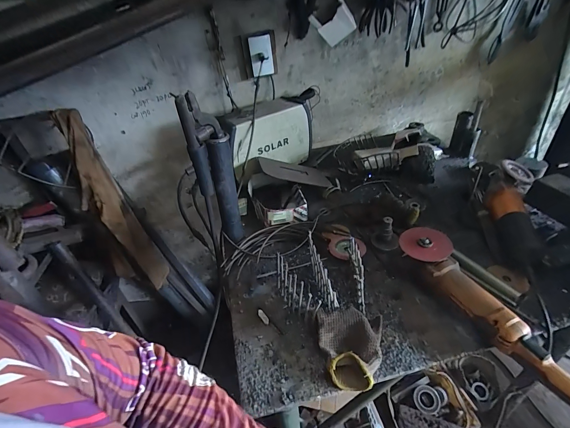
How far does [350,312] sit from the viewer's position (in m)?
0.51

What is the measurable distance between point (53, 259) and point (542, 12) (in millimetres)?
2102

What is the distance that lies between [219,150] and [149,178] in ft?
2.18

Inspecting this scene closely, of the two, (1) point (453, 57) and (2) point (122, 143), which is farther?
(1) point (453, 57)

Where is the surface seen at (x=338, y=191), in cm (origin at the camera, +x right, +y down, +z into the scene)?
(17.0, -7.0, 91.6)

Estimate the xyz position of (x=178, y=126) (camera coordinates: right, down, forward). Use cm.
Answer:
(-38.2, -31.2, 103.6)

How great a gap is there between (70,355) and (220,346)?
1.07 meters

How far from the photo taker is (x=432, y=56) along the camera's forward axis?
1.23 meters

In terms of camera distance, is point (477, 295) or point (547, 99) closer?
point (477, 295)

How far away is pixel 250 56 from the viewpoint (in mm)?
974

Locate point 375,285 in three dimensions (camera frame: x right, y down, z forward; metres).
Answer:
(0.197, 0.155, 0.630)

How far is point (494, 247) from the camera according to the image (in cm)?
67.9

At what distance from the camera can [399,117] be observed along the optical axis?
129.6cm

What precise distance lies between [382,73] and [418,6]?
0.790 feet

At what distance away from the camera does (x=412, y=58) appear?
3.920 ft

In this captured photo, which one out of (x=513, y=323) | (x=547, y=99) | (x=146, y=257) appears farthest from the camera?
(x=547, y=99)

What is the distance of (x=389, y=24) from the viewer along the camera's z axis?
106.8cm

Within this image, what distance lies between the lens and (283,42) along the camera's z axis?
3.402 ft

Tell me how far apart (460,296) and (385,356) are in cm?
19.3

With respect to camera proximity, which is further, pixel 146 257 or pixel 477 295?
pixel 146 257

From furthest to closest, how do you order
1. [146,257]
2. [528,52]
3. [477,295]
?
[528,52] > [146,257] > [477,295]

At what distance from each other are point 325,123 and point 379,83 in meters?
0.27

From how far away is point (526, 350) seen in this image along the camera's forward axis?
1.480 ft
